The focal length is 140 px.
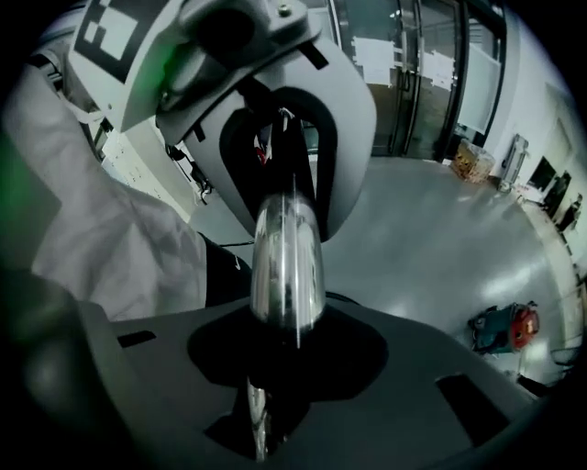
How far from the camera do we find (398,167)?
1.486 metres

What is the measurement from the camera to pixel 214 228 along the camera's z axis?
1440 millimetres

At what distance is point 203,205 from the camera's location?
5.861ft

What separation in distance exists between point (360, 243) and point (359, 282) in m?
0.303

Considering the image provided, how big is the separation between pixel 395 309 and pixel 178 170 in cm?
310.7

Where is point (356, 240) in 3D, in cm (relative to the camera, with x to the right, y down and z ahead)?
(51.9, 8.0, 102.9)

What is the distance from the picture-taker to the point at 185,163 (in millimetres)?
1638

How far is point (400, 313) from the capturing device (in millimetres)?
659

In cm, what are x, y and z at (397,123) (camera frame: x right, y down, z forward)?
(139.2, -138.0, 126.0)

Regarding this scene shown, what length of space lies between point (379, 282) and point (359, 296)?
0.560ft

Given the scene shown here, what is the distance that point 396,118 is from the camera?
1.227 metres

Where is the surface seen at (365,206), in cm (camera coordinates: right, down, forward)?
(71.1, -22.4, 120.9)

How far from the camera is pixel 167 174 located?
1.623 m

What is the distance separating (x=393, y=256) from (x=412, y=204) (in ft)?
2.233

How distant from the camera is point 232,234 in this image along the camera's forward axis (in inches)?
51.98

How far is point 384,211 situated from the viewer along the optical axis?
1128 mm

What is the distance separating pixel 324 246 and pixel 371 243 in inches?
14.82
